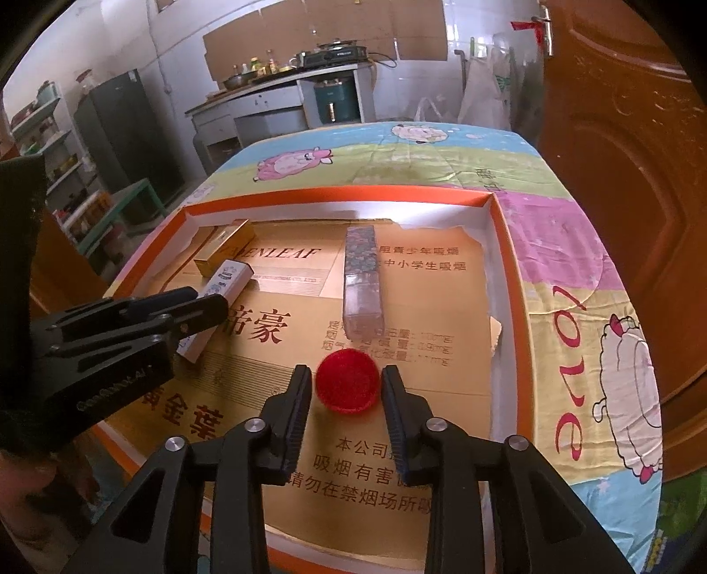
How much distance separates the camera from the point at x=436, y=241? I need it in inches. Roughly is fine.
Roughly 7 in.
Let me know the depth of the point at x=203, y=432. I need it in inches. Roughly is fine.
About 5 in.
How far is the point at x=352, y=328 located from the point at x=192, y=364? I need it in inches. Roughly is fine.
~4 in
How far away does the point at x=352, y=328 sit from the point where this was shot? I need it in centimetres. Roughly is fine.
It's roughly 14 cm from the lens.
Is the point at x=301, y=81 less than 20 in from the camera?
no
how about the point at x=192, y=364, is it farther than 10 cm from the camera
yes
